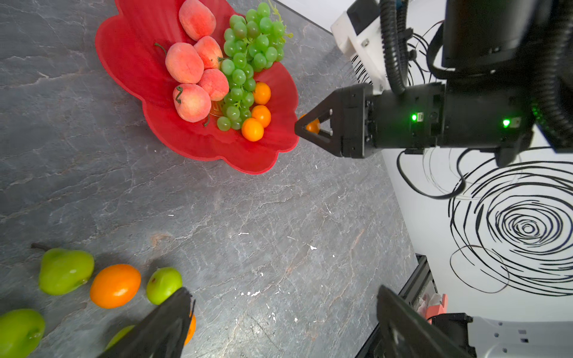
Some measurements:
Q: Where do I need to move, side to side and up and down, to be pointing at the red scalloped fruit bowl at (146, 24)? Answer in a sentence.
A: 15.9 cm to the left and 13.5 cm up should do it.
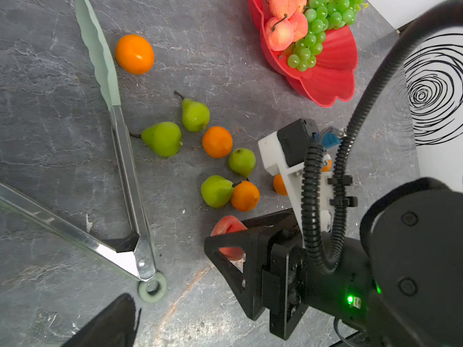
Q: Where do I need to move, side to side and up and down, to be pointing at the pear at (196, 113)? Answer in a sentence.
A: 5.5 cm to the left and 1.5 cm up should do it.
